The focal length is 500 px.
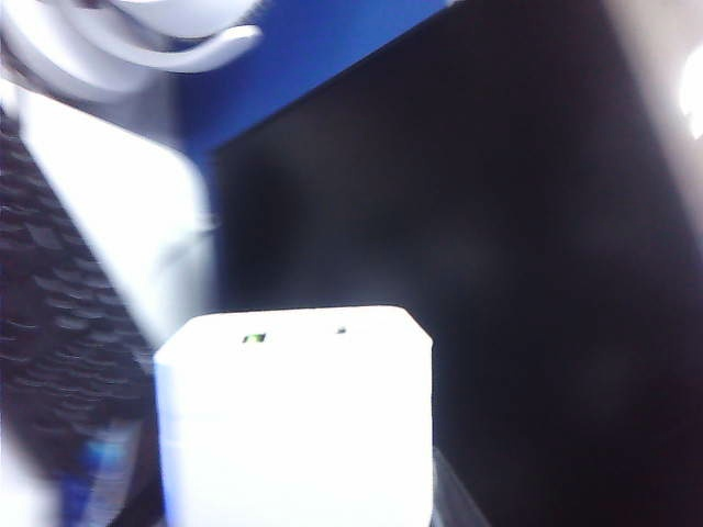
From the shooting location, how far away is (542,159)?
319mm

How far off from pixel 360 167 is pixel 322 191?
4.0 centimetres

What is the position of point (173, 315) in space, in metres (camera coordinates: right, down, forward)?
(-0.209, 0.061, 0.567)

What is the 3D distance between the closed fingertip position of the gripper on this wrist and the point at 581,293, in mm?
245

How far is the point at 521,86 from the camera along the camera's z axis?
33.3cm

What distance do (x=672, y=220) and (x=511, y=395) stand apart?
13.6 cm

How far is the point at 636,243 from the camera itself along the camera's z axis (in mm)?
284

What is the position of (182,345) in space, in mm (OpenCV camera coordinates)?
(-28, 13, 80)

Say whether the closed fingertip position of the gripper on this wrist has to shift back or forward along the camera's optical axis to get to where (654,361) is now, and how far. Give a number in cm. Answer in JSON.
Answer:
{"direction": "forward", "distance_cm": 17.7}

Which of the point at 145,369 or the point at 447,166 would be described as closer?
the point at 447,166

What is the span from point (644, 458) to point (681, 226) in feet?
0.416

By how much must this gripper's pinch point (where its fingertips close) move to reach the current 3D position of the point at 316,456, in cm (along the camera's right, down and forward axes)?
(0.3, -0.7, -1.9)

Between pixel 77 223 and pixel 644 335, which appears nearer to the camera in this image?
pixel 644 335

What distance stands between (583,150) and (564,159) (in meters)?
0.012

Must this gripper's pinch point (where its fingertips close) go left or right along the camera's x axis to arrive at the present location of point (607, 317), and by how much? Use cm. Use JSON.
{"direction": "right", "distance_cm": 15.2}

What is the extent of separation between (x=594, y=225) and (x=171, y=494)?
28.2cm

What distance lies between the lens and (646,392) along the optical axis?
0.894ft

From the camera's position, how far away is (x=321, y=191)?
1.351 feet

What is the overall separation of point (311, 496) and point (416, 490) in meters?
0.016

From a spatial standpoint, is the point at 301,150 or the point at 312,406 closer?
the point at 312,406

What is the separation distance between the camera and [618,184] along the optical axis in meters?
0.293

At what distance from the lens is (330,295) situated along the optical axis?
39.1cm

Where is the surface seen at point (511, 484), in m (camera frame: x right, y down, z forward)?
(0.092, 0.134, 0.301)

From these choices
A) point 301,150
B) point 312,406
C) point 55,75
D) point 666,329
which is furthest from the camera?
point 55,75

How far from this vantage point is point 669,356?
0.269 metres

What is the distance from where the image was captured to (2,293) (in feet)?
1.272

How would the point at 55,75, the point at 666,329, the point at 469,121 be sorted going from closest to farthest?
the point at 666,329 < the point at 469,121 < the point at 55,75
